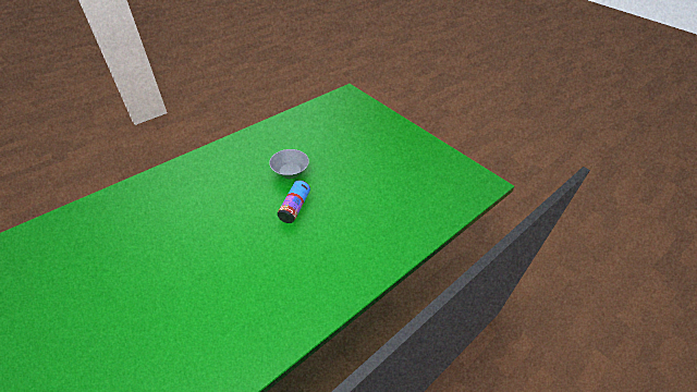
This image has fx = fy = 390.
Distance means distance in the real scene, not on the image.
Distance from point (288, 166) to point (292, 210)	23.6 cm
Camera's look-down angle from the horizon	46°
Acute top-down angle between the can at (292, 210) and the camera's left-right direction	73°
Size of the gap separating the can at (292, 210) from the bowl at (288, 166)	2.7 cm
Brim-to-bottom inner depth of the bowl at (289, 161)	3.9 cm
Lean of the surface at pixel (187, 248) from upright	90°
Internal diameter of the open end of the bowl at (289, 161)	11.9 cm
